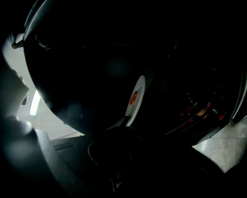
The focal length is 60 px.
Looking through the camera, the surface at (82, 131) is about 7.2 inches away.
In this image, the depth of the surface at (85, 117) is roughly 8.7 inches.
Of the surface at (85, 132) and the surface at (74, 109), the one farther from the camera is the surface at (74, 109).
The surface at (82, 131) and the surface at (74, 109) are 4.2 inches apart.
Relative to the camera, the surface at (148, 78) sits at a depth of 11.2 inches.
